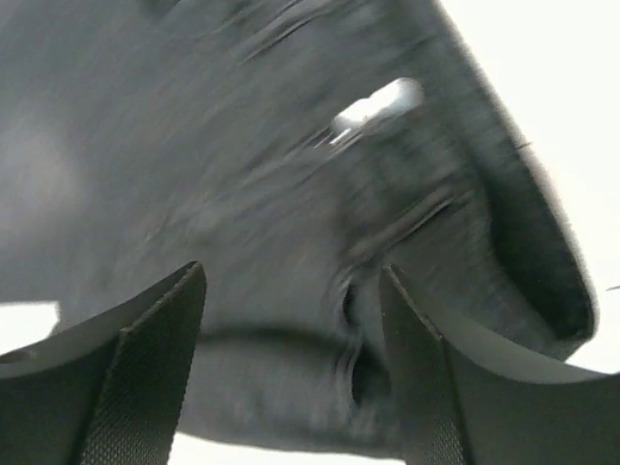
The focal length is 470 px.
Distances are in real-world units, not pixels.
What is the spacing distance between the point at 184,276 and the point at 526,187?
16.1cm

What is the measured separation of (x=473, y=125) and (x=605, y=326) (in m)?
0.116

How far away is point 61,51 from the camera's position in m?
0.276

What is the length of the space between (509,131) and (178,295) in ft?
0.529

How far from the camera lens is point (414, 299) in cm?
11.1

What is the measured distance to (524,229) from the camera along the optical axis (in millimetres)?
223

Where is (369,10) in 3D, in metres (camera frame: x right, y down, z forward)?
(0.026, -0.100, 0.210)

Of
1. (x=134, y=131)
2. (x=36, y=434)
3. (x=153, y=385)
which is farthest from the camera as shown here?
(x=134, y=131)

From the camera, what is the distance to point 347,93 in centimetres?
22.8

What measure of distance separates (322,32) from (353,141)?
2.09 inches

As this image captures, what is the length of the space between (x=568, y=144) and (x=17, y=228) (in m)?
0.356

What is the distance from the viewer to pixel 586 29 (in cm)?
18.1

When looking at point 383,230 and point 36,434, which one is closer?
point 36,434

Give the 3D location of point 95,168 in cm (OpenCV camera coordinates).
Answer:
(-13.7, -4.1, 30.0)

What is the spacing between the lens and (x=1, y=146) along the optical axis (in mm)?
319

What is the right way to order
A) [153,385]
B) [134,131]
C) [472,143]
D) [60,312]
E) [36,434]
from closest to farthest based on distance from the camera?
[36,434], [153,385], [472,143], [134,131], [60,312]

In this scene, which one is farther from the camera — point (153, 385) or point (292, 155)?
point (292, 155)

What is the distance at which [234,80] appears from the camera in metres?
0.247

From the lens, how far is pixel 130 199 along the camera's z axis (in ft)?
0.982

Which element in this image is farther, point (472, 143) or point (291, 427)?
point (291, 427)

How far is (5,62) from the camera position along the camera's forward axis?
0.291m

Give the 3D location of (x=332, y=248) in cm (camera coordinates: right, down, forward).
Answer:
(1.1, 0.9, 25.0)

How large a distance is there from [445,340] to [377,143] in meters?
0.154
